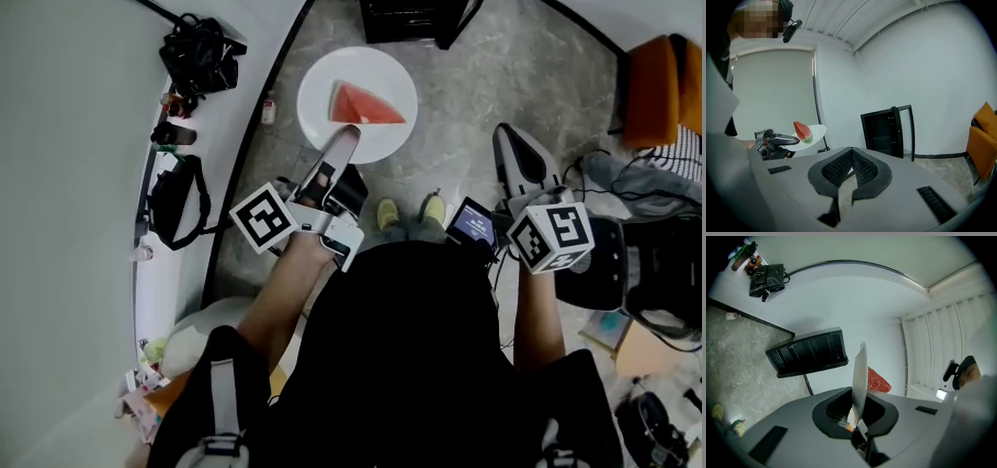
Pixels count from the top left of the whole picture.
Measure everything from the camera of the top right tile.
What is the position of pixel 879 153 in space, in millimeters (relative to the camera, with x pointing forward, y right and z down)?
(82, 36, 52)

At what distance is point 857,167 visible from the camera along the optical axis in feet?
0.278

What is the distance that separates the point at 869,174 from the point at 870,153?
1.07 inches

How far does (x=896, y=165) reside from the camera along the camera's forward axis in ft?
0.176

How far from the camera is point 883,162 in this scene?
6.1cm

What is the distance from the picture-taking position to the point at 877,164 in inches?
2.35

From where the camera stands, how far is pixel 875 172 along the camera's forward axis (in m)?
0.057

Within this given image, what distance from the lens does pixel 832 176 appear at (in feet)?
0.201

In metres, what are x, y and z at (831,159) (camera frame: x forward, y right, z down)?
(0.069, -0.024, 0.051)

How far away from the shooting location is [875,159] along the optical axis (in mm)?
69

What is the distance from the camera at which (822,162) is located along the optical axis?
0.202 feet

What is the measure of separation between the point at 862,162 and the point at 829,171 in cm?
4.1
